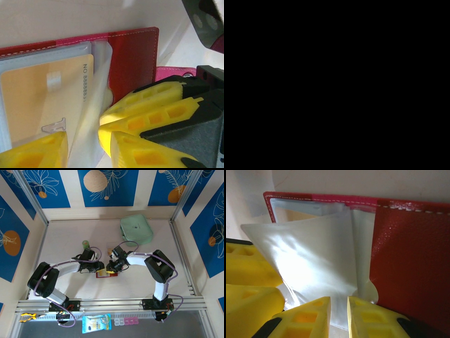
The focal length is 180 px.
(1) How far do I need to slide sideways to line up with the tan-orange card at (35, 96)? In cm, please. Roughly is fine.
Solution: Left: 3 centimetres.
(2) Do the fingers need to come up or go down in the wrist cam's view to aim at the tan-orange card at (35, 96)?
Solution: Up.
